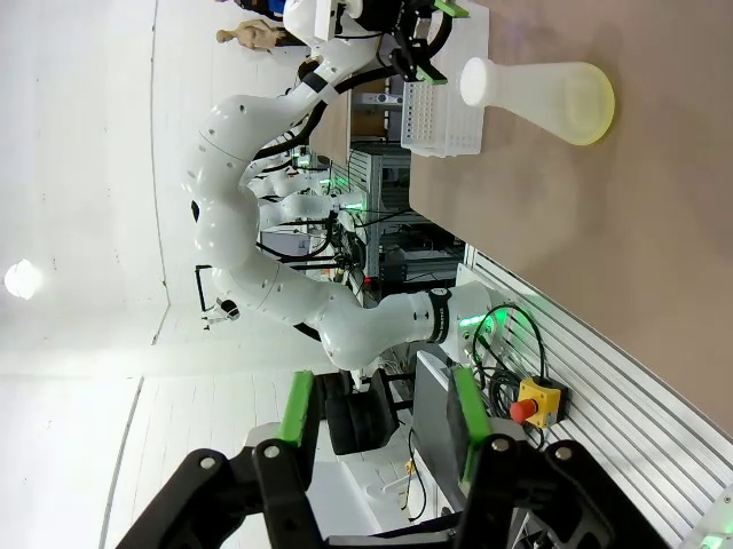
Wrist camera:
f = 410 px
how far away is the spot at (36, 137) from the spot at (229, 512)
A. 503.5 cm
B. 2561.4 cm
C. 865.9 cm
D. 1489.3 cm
A
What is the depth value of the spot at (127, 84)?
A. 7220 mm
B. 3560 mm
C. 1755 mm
B
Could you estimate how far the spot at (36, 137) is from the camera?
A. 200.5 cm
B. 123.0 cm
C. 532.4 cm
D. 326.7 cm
D
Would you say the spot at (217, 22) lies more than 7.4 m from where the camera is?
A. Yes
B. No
B
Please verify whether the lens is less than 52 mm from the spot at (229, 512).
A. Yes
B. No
B
